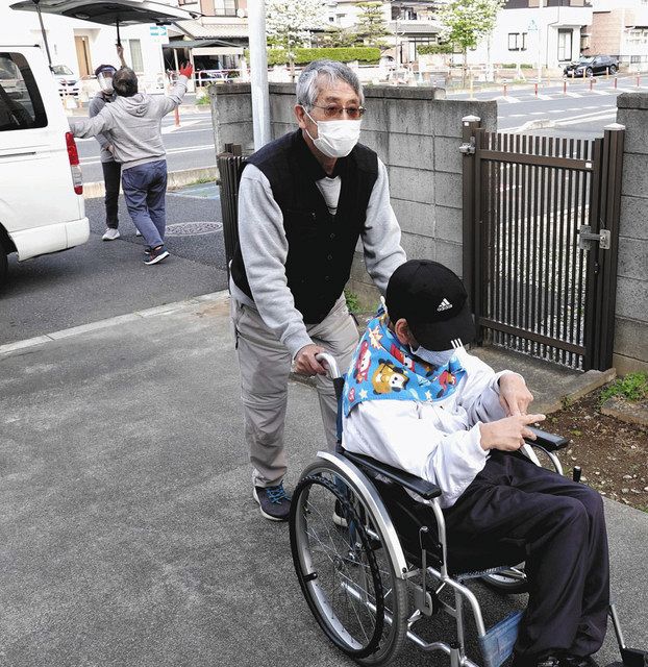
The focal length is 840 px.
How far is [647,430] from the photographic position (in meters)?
4.40

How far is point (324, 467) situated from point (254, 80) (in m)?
4.14

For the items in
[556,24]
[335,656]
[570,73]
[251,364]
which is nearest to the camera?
[335,656]

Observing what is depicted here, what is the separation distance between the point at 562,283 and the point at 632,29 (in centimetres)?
6949

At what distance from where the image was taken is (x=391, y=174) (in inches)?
239

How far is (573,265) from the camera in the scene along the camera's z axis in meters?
4.88

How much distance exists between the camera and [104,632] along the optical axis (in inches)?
122

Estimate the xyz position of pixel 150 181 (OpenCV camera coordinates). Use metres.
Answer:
(-1.73, -1.51, 8.43)

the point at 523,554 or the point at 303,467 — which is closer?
the point at 523,554

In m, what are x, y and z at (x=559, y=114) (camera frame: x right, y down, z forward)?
(6.46, -6.01, 23.11)

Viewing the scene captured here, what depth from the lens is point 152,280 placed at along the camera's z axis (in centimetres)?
791

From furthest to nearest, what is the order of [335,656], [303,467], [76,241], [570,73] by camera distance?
[570,73], [76,241], [303,467], [335,656]

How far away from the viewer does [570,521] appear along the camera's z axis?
2336 mm

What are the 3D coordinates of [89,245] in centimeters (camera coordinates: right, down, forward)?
(-263, -99, 945)

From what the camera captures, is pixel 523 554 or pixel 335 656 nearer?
pixel 523 554

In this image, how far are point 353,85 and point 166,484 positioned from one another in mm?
2187

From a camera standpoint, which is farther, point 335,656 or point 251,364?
point 251,364

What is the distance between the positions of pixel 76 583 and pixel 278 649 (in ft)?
3.14

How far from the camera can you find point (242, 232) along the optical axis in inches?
125

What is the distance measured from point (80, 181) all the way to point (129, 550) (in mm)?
4960

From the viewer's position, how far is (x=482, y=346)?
5637 mm

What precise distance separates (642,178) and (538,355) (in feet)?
4.28

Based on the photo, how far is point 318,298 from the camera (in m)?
3.39
